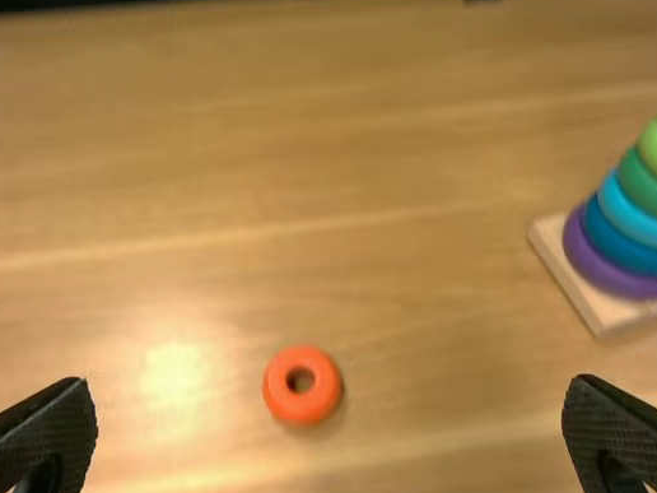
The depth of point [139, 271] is 34.4 centimeters.
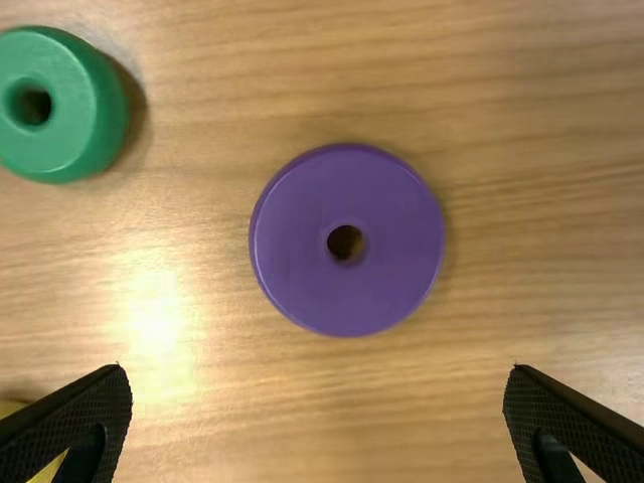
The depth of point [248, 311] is 17.6 centimeters.
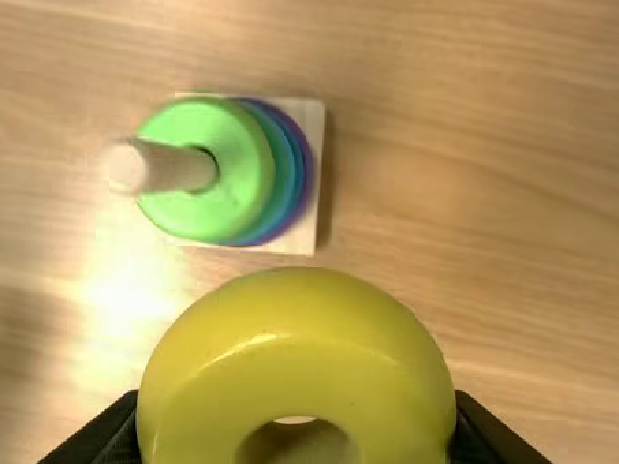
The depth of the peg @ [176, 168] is 14.4 centimeters.
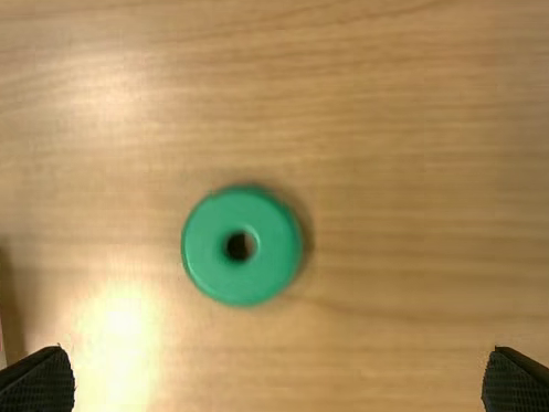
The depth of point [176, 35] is 22.5 centimeters.
